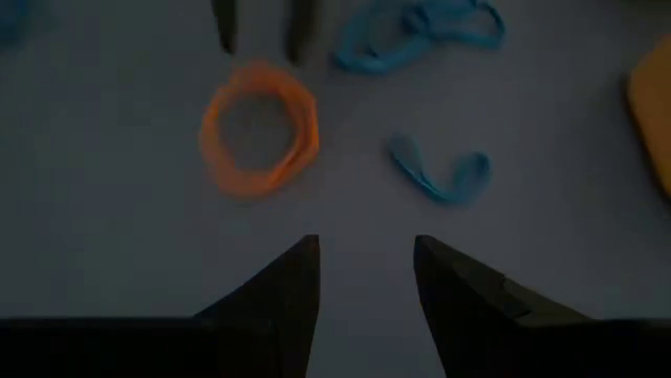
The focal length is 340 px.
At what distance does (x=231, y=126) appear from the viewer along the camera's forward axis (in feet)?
0.598

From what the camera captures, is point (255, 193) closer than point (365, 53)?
Yes

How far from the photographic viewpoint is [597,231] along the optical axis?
7.48 inches

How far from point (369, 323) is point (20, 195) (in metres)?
0.171

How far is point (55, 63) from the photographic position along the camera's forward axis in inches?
7.15

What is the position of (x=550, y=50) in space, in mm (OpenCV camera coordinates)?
(151, -98, 238)

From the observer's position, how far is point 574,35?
0.247 metres

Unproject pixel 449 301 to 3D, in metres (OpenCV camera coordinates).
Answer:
(0.026, 0.026, 0.080)

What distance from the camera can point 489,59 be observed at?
0.226 m

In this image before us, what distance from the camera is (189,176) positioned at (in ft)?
0.555

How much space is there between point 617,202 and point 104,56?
30.7 cm

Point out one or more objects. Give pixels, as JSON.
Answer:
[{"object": "orange rubber band", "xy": [259, 128]}]

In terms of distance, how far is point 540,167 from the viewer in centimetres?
20.1

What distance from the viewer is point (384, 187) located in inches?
7.15

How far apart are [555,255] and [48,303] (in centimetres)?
24.1

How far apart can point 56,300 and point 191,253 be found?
0.183 feet

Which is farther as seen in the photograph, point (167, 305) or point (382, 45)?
point (382, 45)

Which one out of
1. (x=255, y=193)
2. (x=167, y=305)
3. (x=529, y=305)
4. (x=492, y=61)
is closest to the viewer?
(x=529, y=305)
